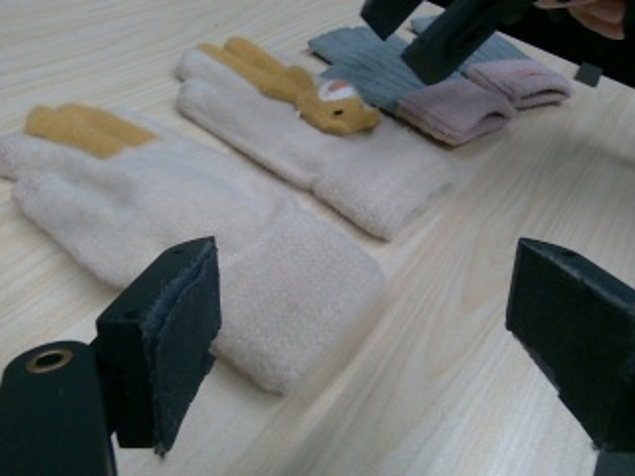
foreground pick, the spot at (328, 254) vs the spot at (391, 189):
spot at (328, 254)
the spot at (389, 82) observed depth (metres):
0.310
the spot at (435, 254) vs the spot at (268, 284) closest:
spot at (268, 284)
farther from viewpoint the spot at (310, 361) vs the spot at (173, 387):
spot at (310, 361)
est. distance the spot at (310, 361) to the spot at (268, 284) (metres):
0.034
